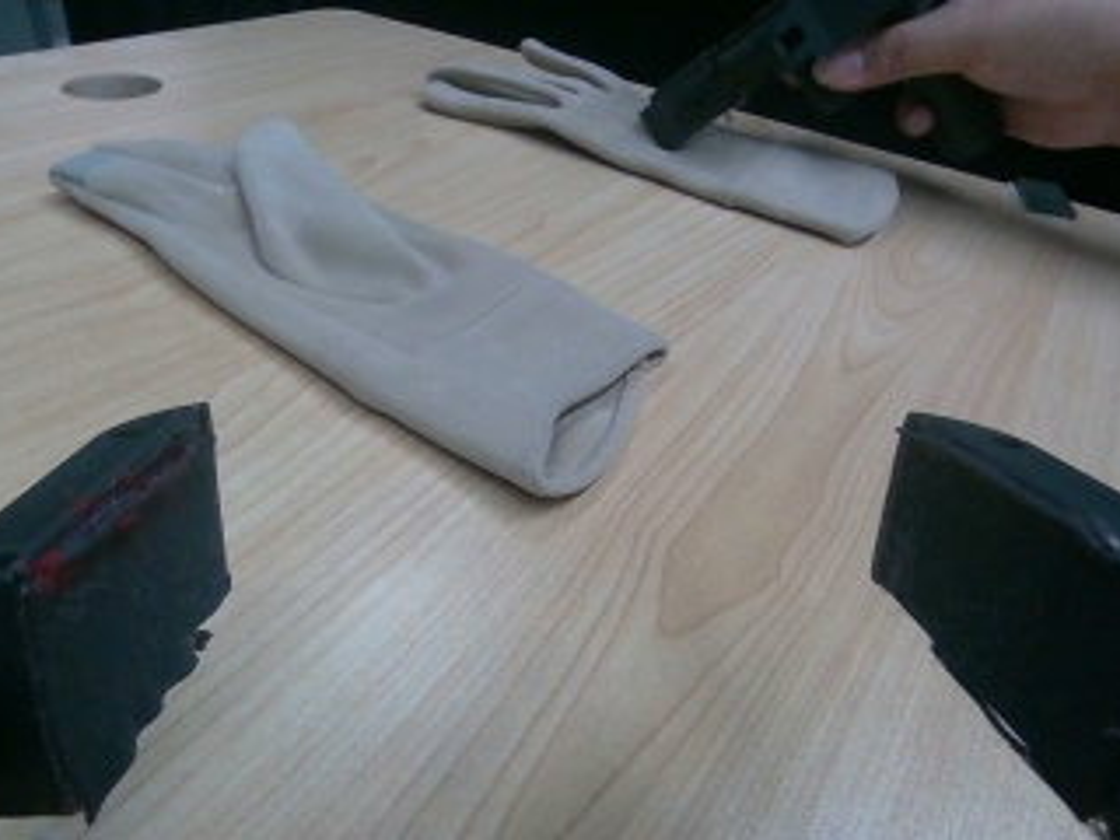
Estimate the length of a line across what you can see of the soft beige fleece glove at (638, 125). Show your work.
True size ~ 24.2 cm
Edge pixels: (458, 66), (894, 209)
Size in the image = sqrt((894 - 458)**2 + (209 - 66)**2) = 459 px
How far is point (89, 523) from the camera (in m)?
0.07
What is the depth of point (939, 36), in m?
0.30
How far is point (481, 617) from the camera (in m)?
0.15
